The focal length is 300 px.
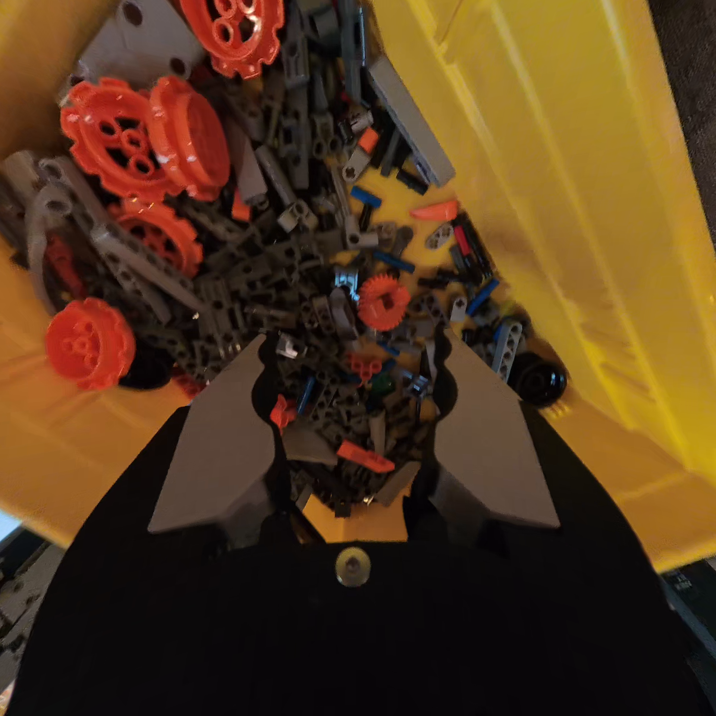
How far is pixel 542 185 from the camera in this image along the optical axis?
0.094 m

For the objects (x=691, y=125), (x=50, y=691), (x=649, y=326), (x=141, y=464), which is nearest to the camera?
(x=50, y=691)

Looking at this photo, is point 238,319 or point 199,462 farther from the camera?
point 238,319

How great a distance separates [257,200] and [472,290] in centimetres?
12.0

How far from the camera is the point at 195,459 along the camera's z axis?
0.240 feet

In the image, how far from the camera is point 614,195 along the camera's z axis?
0.075 meters

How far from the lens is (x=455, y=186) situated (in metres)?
0.142

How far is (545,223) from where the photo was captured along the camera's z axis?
0.104 m

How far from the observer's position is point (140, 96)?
11.1 cm

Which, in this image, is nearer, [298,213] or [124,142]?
[124,142]

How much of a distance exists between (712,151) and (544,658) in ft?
3.960

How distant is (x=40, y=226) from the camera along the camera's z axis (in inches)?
4.22

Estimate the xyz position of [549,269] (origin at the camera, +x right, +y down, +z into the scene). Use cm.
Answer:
(7.6, -3.5, 12.0)

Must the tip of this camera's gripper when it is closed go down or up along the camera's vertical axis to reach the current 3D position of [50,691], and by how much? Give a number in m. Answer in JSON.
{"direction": "down", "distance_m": 0.059}

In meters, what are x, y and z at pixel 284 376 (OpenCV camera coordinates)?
(-0.043, 0.011, 0.174)

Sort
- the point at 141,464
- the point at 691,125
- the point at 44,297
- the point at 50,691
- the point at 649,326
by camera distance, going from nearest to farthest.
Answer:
the point at 50,691
the point at 141,464
the point at 649,326
the point at 44,297
the point at 691,125

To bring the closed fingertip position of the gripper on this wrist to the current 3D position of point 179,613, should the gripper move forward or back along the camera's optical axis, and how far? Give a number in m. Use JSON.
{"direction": "back", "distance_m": 0.108}

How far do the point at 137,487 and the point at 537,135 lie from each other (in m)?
0.135

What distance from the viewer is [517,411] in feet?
0.284

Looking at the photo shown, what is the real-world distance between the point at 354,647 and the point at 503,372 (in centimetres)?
16.4

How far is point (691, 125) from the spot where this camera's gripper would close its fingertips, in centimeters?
109.9

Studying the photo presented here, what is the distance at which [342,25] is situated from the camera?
11.1 centimetres

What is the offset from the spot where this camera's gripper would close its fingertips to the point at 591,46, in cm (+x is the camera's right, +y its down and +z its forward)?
(4.7, -4.8, -9.5)

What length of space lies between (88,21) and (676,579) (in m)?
0.499

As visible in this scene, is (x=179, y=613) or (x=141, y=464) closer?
(x=179, y=613)

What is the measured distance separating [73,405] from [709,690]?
2.201ft

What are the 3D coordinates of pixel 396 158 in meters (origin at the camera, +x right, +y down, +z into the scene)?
(0.018, -0.093, 0.140)
